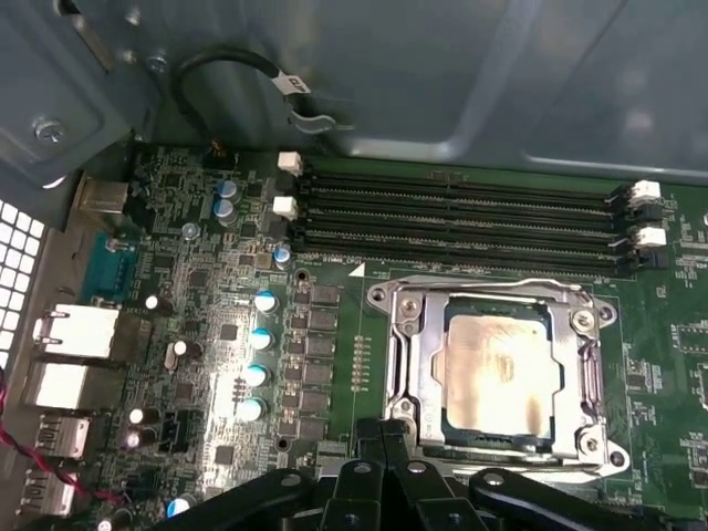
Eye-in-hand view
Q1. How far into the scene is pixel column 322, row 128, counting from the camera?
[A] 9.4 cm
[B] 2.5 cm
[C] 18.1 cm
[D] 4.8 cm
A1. [C]

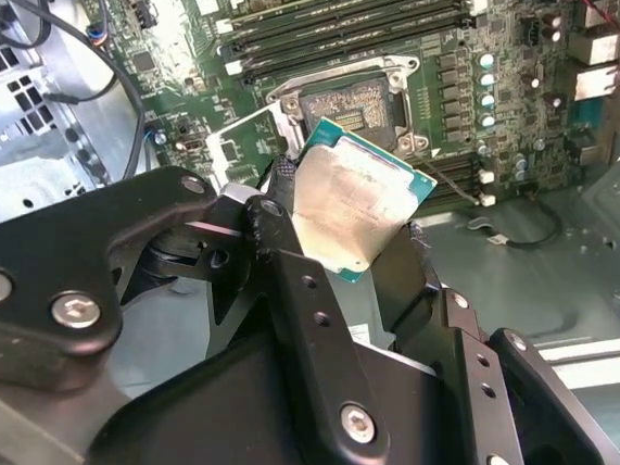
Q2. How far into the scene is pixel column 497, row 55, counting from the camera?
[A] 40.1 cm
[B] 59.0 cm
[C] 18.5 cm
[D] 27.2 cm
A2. [D]

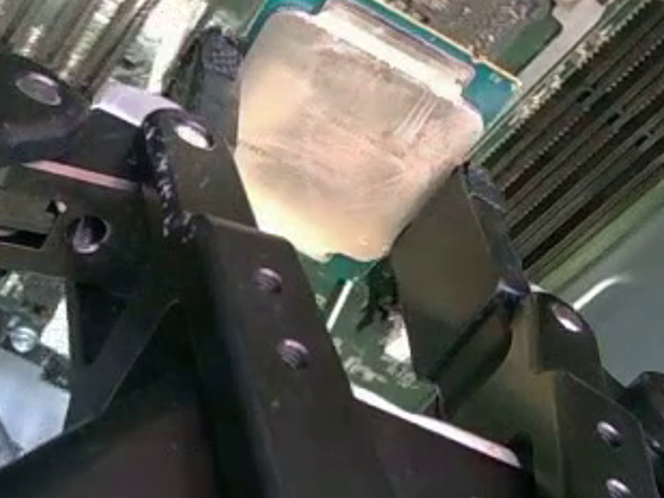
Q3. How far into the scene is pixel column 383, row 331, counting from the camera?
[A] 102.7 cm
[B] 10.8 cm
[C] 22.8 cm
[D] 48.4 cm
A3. [C]

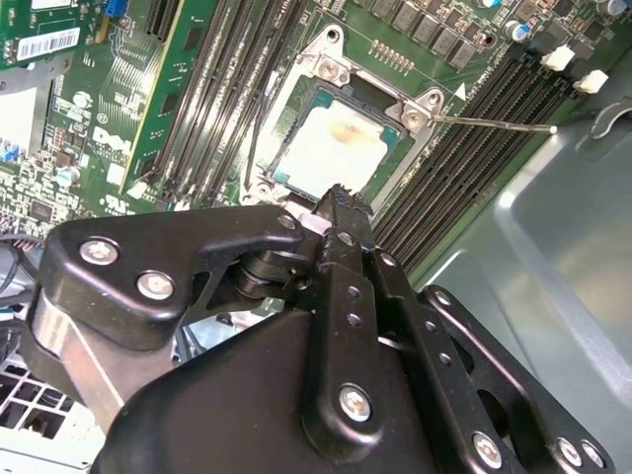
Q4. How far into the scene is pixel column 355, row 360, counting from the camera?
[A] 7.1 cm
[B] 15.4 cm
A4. [A]

